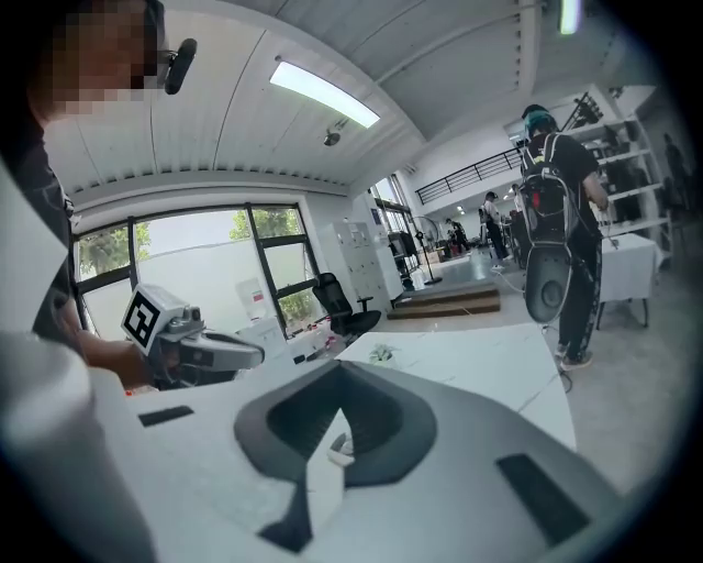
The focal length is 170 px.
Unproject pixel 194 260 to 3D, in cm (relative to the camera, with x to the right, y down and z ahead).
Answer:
(-194.4, -25.4, 172.8)

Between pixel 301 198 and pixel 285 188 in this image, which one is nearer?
pixel 285 188

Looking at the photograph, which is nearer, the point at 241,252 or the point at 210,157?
the point at 210,157

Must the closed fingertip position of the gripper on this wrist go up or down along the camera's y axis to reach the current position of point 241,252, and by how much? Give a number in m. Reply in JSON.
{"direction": "up", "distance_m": 0.445}

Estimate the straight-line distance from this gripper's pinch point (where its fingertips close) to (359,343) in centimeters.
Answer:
66.1

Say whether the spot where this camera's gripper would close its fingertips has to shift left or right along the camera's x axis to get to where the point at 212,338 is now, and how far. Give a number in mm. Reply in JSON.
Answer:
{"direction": "left", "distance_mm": 182}

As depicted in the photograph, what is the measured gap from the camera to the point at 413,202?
176.56 inches

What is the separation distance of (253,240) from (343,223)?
1.405 m

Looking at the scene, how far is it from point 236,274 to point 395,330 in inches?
96.25

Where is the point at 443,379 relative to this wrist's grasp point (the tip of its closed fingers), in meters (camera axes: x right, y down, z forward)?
(0.253, 0.195, 0.227)

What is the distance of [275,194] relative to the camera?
2.297 meters

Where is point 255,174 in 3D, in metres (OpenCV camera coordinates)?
(-1.265, -1.516, 1.979)

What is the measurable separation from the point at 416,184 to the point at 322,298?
502.8 centimetres

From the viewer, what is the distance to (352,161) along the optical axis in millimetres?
2530

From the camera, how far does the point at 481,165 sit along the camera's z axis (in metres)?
4.035

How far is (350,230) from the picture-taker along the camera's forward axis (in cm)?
264.9

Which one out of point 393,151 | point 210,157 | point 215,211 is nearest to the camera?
point 210,157

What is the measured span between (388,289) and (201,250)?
3.057m

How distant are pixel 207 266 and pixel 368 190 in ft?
13.031

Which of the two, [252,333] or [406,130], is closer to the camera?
[252,333]

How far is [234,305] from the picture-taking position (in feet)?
6.626

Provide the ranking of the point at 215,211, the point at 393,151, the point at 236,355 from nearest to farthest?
the point at 236,355 < the point at 215,211 < the point at 393,151

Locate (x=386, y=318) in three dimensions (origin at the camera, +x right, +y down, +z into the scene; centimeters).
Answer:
(76.5, 69.6, 285.4)

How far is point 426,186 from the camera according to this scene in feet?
15.372

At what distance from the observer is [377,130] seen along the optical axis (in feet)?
6.164

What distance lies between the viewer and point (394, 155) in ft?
7.965

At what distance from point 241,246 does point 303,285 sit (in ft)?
3.799
